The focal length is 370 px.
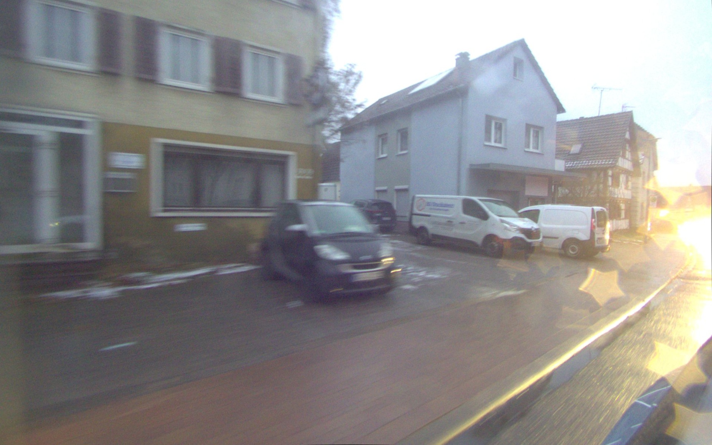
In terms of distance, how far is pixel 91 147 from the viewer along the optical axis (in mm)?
6898

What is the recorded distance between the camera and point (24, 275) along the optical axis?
5.57 meters

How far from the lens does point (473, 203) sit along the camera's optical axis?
1264cm

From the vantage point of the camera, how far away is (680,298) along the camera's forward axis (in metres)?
6.96

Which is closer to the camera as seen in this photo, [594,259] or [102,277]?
[102,277]

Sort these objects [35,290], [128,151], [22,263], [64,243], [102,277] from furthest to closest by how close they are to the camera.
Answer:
[128,151] → [64,243] → [22,263] → [102,277] → [35,290]

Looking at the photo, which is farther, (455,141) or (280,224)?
(455,141)

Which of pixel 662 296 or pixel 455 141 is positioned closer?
pixel 662 296

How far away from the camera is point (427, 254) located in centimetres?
1135

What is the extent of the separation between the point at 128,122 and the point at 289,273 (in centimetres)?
470

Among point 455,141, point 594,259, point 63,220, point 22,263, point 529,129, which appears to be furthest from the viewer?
point 529,129

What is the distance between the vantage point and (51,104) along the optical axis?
22.8 ft

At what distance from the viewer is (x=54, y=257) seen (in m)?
6.62

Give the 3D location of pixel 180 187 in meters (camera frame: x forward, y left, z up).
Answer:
(8.39, 3.88, 0.67)

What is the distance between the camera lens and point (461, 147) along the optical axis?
51.4 feet

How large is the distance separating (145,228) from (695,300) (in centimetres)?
1082

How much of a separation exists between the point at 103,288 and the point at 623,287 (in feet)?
32.2

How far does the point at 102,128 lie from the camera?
7320 millimetres

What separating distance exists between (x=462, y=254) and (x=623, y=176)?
2284 centimetres

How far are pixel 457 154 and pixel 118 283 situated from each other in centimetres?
1348

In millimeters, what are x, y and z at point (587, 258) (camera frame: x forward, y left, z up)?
(12308, -7917, -1304)

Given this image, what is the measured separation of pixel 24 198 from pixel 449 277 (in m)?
9.29

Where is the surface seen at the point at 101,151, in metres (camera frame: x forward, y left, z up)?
(7.34, 4.97, 1.28)
